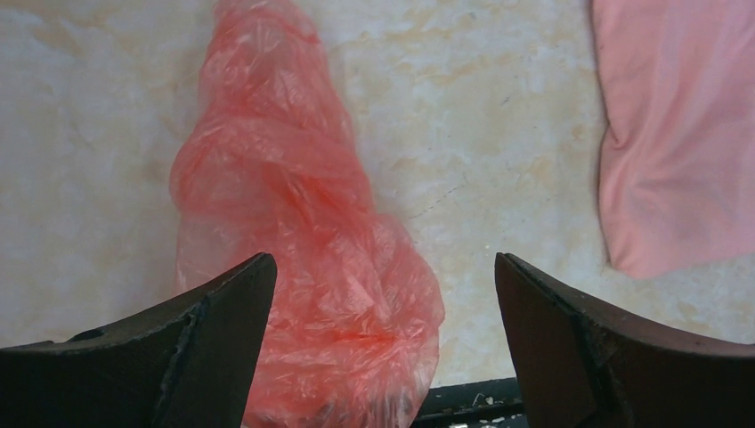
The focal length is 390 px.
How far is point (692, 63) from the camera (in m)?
0.33
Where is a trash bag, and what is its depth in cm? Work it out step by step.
Pixel: (271, 193)
Edge pixels: (176, 279), (370, 186)
Apparent size = √((370 − 176)² + (279 − 186)²) = 215 px
Physical size ≈ 12.3 cm
Distance from the camera = focal length × physical size ÷ apparent size = 390 × 12.3 ÷ 215 = 22.3 cm
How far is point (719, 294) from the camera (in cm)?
37.9
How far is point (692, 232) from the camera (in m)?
0.34
